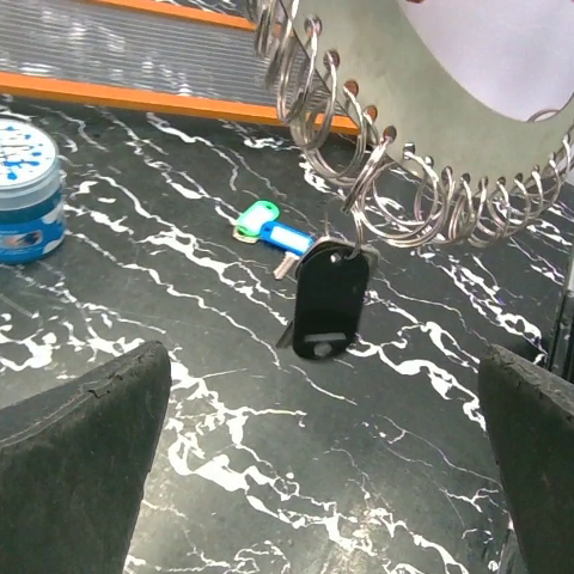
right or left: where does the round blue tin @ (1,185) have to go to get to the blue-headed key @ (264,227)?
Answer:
right
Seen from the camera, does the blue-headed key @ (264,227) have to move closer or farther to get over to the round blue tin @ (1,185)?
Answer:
closer
